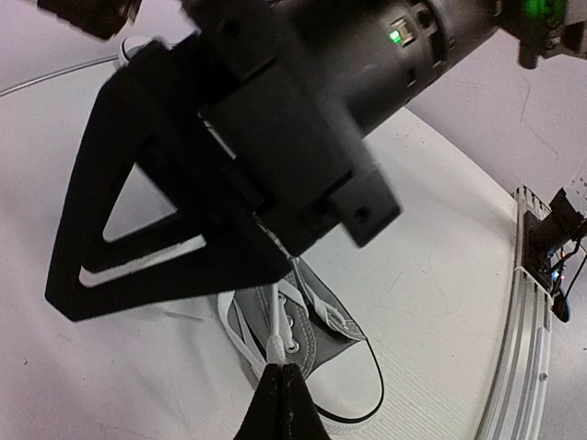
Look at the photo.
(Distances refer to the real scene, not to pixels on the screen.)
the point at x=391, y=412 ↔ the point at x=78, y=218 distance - 10.5 inches
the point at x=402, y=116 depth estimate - 24.2 inches
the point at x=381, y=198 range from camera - 2.7 inches
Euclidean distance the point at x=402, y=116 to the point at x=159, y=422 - 25.7 inches
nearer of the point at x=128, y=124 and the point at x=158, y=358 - The point at x=128, y=124
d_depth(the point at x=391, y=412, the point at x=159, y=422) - 2.2 inches
